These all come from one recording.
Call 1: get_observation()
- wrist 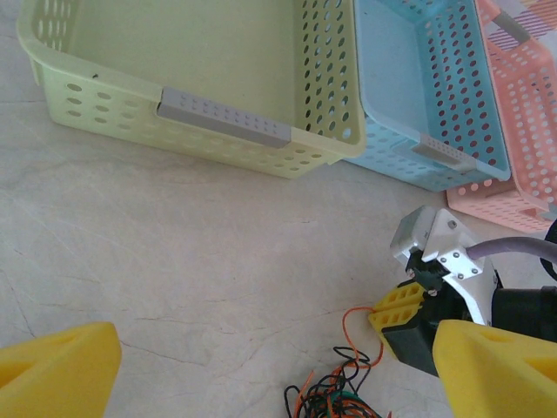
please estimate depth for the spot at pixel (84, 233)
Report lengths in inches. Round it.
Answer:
8 in
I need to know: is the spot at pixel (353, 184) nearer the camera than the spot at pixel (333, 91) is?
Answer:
No
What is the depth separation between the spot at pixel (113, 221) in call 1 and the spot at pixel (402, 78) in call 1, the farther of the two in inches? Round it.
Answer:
9 in
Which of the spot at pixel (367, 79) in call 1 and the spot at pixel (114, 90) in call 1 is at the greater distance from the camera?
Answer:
The spot at pixel (367, 79) in call 1
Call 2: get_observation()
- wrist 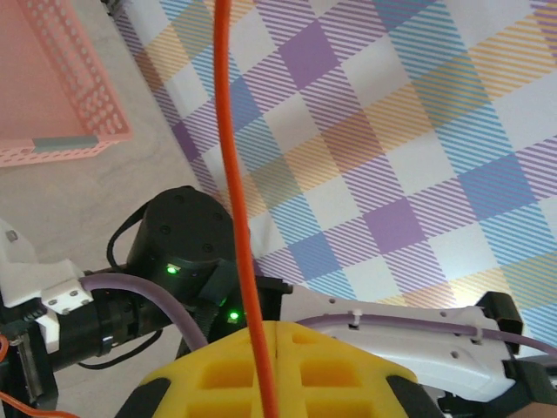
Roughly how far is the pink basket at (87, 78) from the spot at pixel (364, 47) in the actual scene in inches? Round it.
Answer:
17 in
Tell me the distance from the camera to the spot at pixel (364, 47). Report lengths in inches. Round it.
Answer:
23 in
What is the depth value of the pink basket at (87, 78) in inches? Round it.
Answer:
19 in
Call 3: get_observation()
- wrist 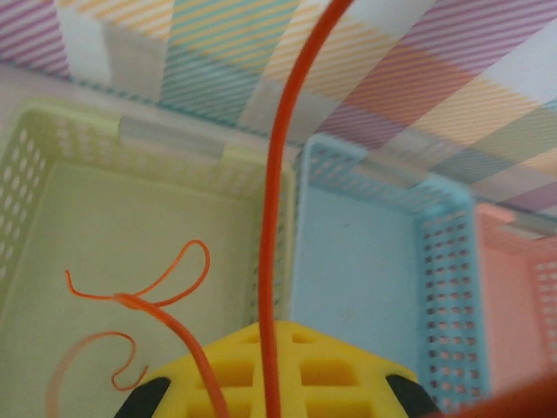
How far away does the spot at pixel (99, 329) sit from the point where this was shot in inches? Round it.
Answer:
11 in
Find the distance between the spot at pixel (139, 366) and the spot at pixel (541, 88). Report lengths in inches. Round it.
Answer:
17 in
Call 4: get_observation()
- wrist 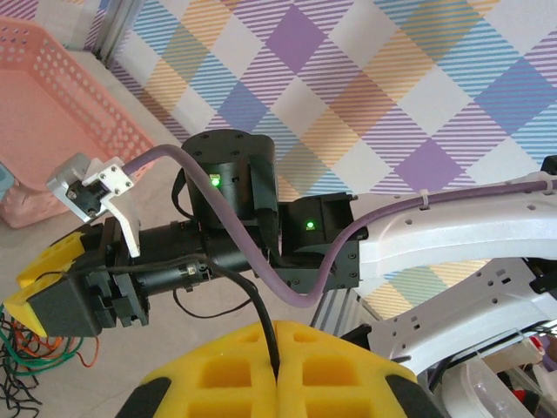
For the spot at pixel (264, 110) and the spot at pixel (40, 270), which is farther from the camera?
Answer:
The spot at pixel (264, 110)
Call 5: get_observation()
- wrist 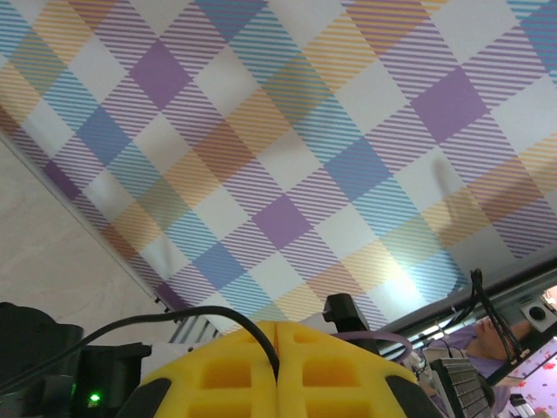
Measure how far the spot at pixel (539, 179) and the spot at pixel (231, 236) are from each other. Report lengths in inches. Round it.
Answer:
22 in
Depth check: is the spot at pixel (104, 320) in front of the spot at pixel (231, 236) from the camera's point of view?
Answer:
Yes
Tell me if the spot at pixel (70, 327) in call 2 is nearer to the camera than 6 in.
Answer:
No
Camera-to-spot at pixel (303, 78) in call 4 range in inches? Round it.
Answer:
26 in
